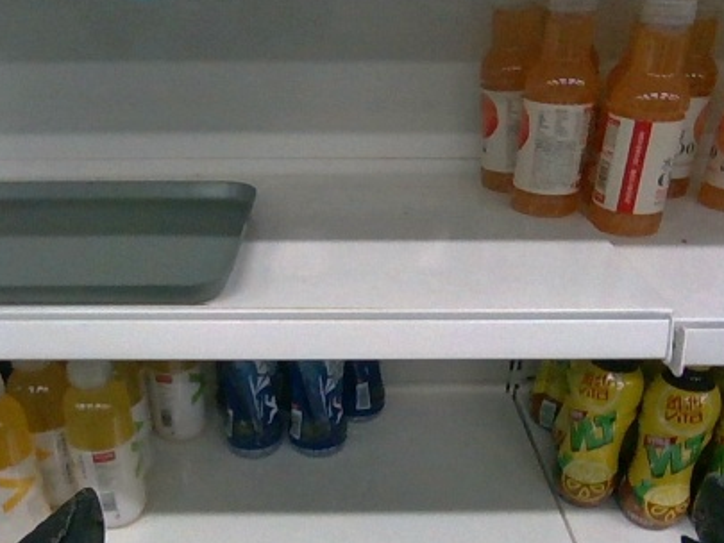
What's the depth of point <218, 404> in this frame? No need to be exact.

87 cm

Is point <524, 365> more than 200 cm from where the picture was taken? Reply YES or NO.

NO

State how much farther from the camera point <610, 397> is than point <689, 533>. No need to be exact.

59 cm

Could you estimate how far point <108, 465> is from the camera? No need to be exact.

66 cm

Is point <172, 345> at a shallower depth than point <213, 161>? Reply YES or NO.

YES

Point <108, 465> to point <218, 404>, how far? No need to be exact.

22 cm

